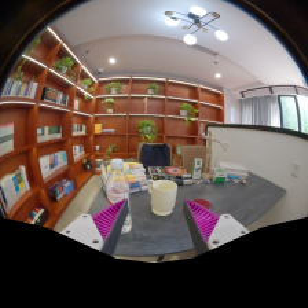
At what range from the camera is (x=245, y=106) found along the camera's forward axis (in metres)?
2.370

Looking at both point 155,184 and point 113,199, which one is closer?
point 113,199

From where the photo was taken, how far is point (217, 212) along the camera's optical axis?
384mm

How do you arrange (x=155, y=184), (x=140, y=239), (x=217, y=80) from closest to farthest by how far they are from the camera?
1. (x=140, y=239)
2. (x=155, y=184)
3. (x=217, y=80)

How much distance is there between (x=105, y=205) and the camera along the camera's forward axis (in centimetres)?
41.8

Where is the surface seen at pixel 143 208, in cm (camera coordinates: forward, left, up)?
(43.1, 4.2, -21.2)

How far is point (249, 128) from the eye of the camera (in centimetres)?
81.8

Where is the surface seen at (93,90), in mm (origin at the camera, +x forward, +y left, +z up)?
(2177, 1359, 1431)

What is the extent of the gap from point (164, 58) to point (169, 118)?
1363mm

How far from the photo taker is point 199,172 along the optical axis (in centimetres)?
72.7

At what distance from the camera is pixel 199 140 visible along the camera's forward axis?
2733 millimetres

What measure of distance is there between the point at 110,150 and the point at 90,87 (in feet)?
5.265

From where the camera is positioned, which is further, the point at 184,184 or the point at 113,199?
the point at 184,184

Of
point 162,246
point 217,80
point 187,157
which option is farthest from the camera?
point 217,80

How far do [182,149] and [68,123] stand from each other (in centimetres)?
173.2

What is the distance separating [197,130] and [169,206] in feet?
8.388

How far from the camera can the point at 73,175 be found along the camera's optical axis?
168.3 cm

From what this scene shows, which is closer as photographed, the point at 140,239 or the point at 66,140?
the point at 140,239

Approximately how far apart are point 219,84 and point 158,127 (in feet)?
6.512

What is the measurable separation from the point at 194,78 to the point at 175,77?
0.474 meters

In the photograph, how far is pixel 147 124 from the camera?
2406 millimetres

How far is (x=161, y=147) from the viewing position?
4.198 ft

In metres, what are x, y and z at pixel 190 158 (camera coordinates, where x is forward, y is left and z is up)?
(1.294, -0.398, -0.057)
